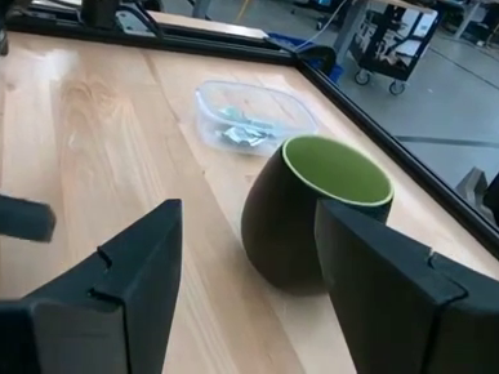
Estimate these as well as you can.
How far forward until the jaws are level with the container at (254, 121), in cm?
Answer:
37.8cm
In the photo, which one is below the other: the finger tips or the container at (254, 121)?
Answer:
The finger tips
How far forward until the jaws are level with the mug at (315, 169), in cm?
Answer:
21.1cm
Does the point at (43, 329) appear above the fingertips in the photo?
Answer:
No
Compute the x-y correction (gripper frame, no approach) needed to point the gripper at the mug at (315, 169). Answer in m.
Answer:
Right by 0.076m / down by 0.081m
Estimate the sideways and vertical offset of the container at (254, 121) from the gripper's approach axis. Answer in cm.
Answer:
Right by 4.6cm / down by 9.4cm
